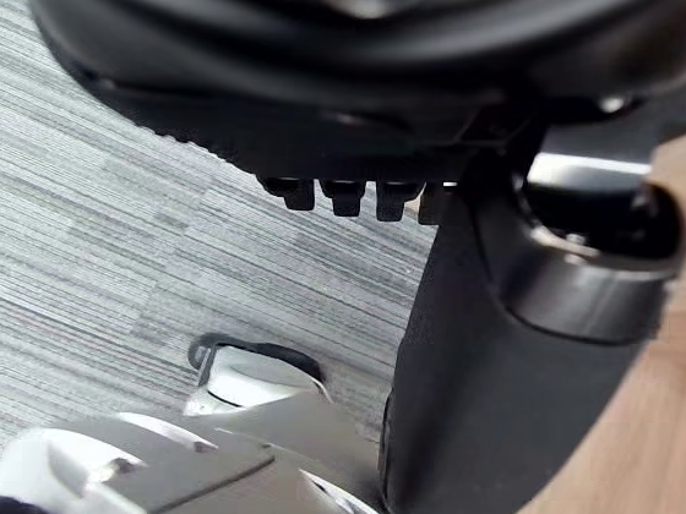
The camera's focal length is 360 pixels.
camera to the spot at column 682, row 328 distance pls
(Unit: cm) Roughly is fine. Answer in a sentence. That's 40cm.
In this photo, does the spot at column 249, row 512 lie less than 4.2cm from the point the shot was taken from? No
Which one's nearer, the spot at column 186, row 77 or the spot at column 129, row 278? Tell me briefly. the spot at column 186, row 77
